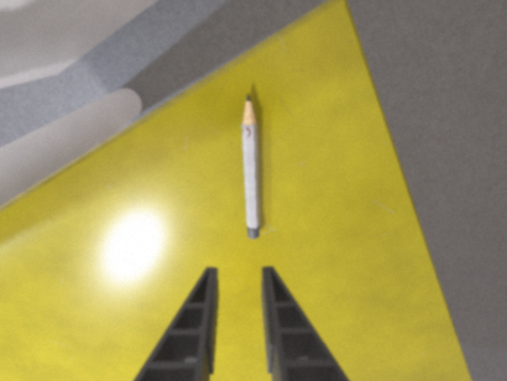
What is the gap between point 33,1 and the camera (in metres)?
0.383

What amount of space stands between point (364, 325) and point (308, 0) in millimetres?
811

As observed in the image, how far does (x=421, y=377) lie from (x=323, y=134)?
295 mm

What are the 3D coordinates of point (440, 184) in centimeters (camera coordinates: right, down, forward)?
(67.6, -2.0, 106.8)

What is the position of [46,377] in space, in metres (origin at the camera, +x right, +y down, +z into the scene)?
(-0.216, 0.195, 0.292)

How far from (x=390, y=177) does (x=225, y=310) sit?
0.555ft

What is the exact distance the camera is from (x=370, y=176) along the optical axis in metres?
0.187

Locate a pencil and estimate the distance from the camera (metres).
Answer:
(251,170), 0.173 metres

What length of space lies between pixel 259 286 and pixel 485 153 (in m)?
1.125

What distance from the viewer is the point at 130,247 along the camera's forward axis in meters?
0.210

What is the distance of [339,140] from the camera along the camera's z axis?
175 millimetres

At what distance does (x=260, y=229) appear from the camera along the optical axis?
8.09 inches

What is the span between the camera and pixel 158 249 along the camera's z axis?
0.695 ft

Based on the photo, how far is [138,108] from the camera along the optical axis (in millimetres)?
867

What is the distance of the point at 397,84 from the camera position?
0.889 m
